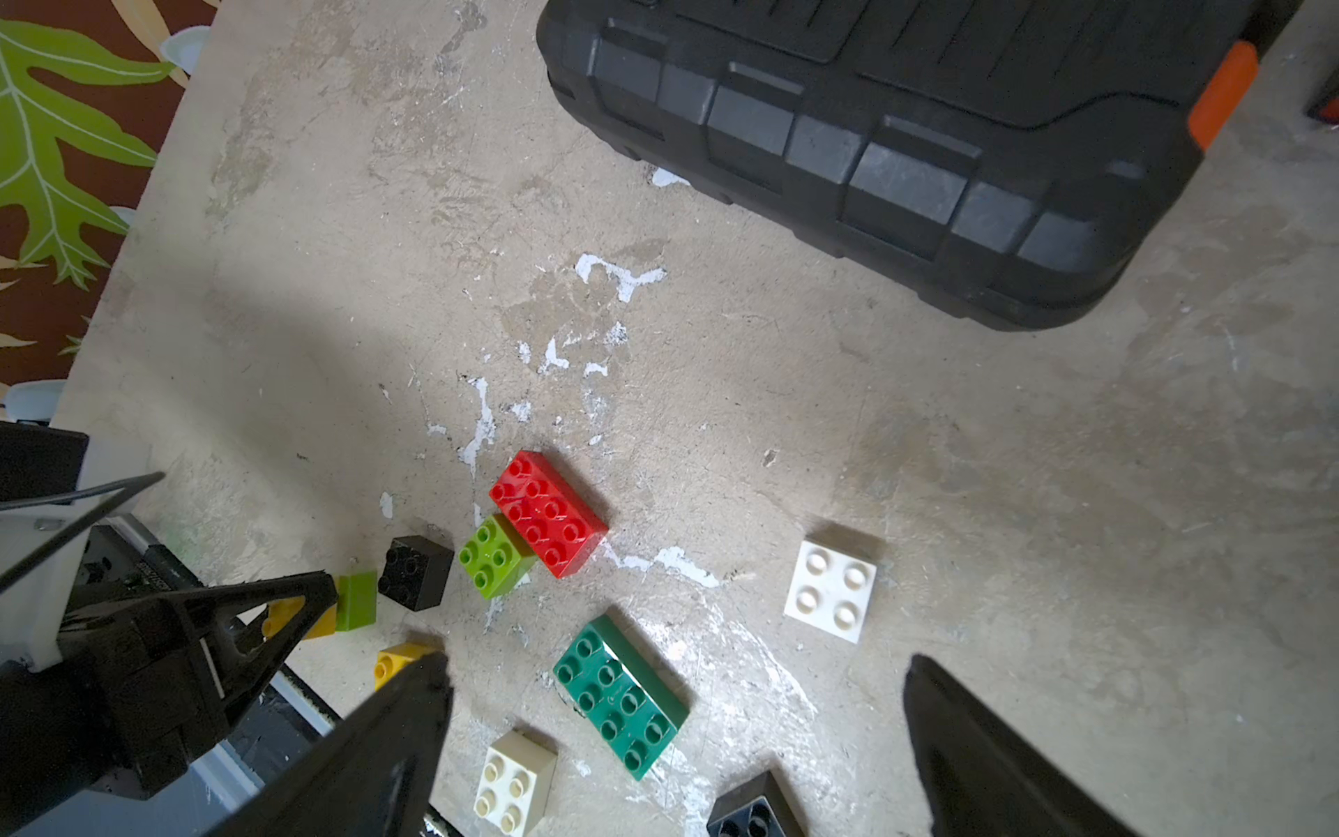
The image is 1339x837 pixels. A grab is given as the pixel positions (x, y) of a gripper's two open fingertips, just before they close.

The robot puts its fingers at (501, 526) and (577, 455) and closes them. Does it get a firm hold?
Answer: No

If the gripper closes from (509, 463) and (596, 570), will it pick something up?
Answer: Yes

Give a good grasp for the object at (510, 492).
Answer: [[501, 467], [606, 570]]

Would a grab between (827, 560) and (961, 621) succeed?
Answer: No

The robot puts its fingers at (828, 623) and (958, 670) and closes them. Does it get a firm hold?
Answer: No

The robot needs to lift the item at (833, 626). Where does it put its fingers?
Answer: [[773, 563], [891, 608]]

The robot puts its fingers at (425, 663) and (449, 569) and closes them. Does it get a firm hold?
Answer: No

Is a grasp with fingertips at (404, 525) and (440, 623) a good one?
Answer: Yes

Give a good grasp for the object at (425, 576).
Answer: [[379, 552], [473, 587]]

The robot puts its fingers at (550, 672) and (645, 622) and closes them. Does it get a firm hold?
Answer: Yes

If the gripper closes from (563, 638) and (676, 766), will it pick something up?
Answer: Yes

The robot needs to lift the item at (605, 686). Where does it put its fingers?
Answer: [[588, 601], [654, 787]]

